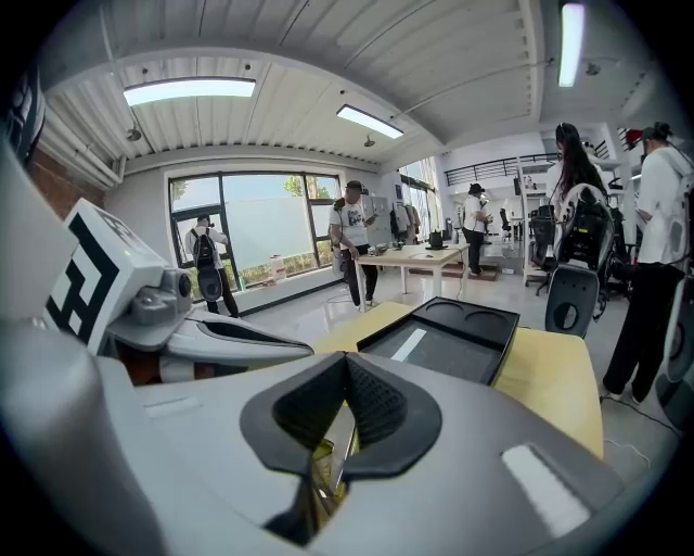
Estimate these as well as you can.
the point at (278, 391) camera range (cm): 5.8
camera range to the point at (339, 365) (cm): 9.5
depth gap the point at (259, 359) vs the point at (419, 382) (cm): 3.4
